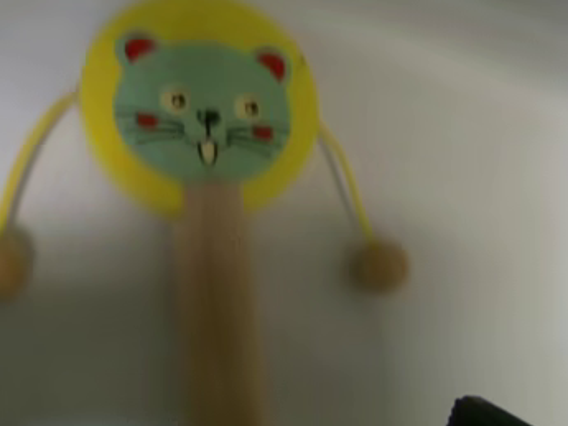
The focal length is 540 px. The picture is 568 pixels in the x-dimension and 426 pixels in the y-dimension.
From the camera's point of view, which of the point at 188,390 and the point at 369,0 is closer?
the point at 188,390

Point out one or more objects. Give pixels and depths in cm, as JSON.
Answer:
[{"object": "rattle", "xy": [200, 99], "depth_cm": 11.8}]

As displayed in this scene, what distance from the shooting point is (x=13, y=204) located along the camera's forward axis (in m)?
0.109

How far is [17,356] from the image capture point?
0.105 meters

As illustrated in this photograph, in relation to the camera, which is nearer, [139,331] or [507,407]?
[139,331]

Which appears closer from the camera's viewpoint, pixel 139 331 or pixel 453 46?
pixel 139 331

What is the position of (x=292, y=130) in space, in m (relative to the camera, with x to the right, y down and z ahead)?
(0.001, -0.019, 0.125)

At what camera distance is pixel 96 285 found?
113mm

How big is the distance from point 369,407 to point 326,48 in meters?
0.090

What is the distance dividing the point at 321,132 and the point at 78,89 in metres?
0.061

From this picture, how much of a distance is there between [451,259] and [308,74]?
0.199ft

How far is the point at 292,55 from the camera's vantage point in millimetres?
130

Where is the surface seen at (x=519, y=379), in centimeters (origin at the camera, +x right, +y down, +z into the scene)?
(6.0, 4.3, 15.1)

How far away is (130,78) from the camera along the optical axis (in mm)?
114

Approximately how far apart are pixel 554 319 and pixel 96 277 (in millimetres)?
121

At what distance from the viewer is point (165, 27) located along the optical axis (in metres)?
0.119

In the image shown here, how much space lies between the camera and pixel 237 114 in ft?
0.394

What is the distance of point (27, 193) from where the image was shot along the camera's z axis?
0.110 meters
